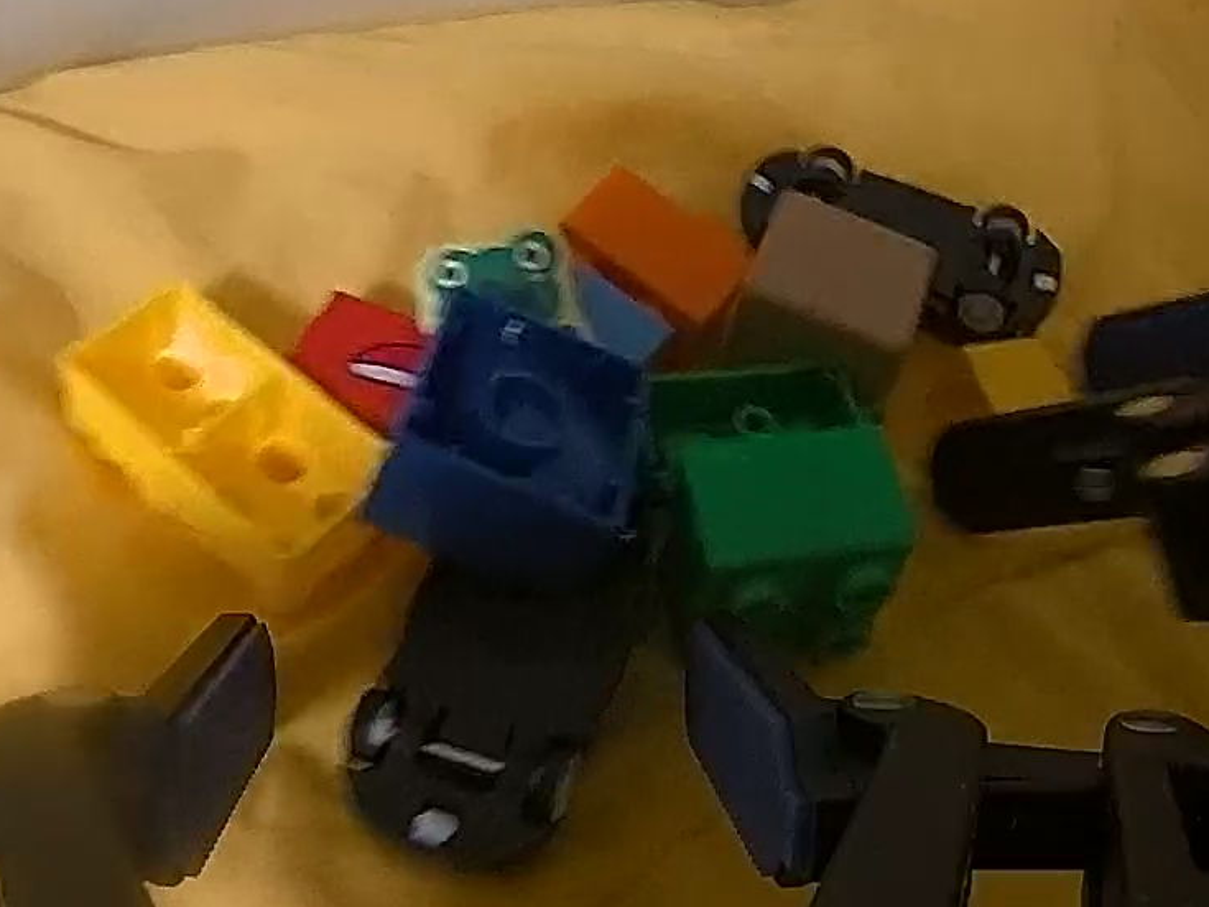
Before I do anything, I need to know how wide the yellow building block at <199, 417> is. Measure in centimeters.

2.9

Quick one: is the blue block at <520, 440> under 8 cm wide? Yes or no?

Yes

From where this photo was taken, how far away is the blue block at <520, 440>? Measure in centimeters.

16.7

